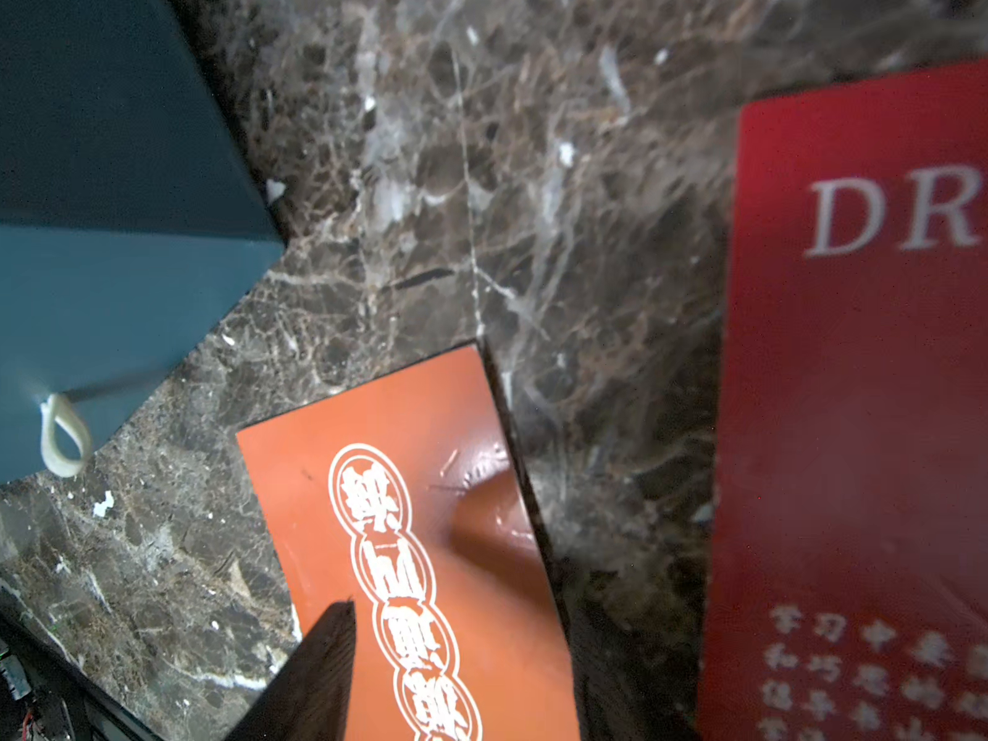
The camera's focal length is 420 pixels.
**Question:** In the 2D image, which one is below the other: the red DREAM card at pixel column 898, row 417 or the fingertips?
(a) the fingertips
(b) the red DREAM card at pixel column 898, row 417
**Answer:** a

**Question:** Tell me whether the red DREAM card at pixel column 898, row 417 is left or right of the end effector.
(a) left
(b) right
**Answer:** b

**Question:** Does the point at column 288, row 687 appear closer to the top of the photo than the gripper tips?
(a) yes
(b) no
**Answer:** b

